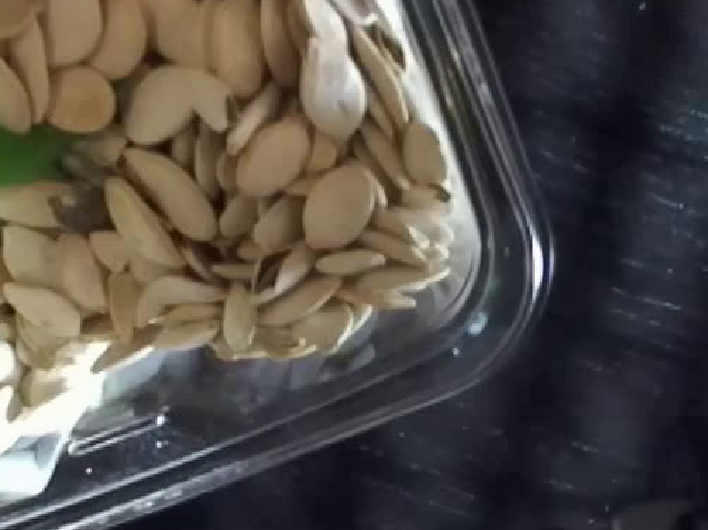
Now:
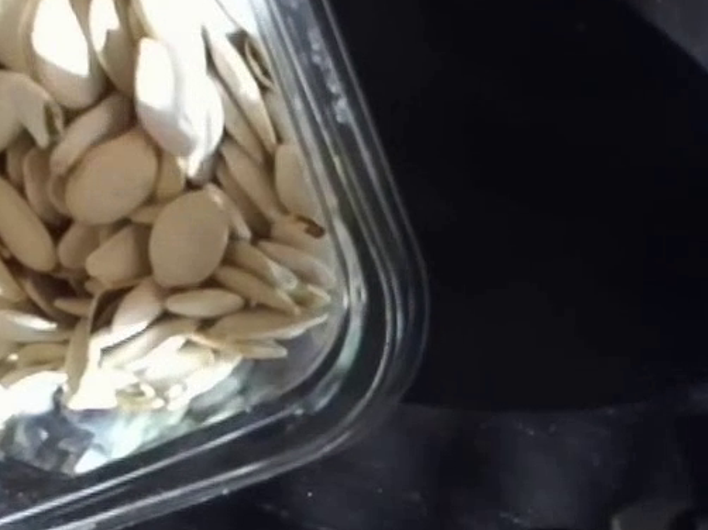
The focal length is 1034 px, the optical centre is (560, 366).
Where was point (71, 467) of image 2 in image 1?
[237, 410]
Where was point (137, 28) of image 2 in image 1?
[298, 27]
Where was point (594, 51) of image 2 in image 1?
[653, 27]
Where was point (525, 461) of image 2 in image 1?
[593, 395]
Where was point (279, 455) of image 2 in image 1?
[426, 391]
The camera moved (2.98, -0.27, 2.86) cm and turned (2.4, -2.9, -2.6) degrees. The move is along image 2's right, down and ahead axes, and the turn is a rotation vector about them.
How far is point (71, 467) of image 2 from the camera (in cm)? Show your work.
Same point in image 1: (237, 410)
Lens distortion: small
Without the rotation = (237, 410) rotated by (-2.4, 2.9, 2.6) degrees = (290, 439)
Disparity in x = 290 - 71 = 219 px
Pixels from centre = 290 - 560 = -270 px
Depth = (focal length × move right - pixels from centre × move ahead) / disparity = (1034 × 2.98 - (-270) × 2.86) / 219 = (3081.32 - (-772.2)) / 219 = 3853.52 / 219 = 17.6 cm
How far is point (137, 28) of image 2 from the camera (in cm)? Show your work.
Same point in image 1: (298, 27)
Lens distortion: small
Without the rotation = (298, 27) rotated by (-2.4, 2.9, 2.6) degrees = (370, 68)
Disparity in x = 370 - 137 = 233 px
Pixels from centre = 370 - 560 = -190 px
Depth = (focal length × move right - pixels from centre × move ahead) / disparity = (1034 × 2.98 - (-190) × 2.86) / 233 = (3081.32 - (-543.4)) / 233 = 3624.72 / 233 = 15.6 cm
